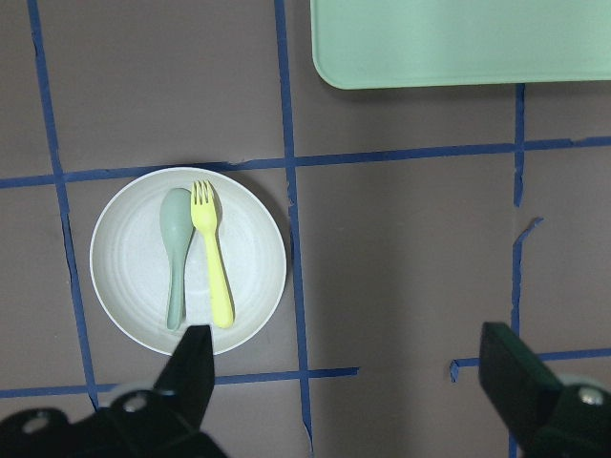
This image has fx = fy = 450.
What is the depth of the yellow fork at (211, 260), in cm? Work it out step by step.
Actual size ≈ 15.5 cm
Edge pixels: (198, 180), (222, 327)
Size in the image = √((222 - 198)² + (327 - 180)²) = 149 px
Depth = focal length × actual size / size in the image = 450 × 15.5 / 149 = 46.8 cm
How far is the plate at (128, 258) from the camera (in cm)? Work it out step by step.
Actual size ≈ 19.6 cm
Edge pixels: (90, 260), (285, 260)
Size in the image = 285 - 90 = 195 px
Depth = focal length × actual size / size in the image = 450 × 19.6 / 195 = 45.2 cm
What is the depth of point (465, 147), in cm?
45.8
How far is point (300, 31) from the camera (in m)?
0.435
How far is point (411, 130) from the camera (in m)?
0.454
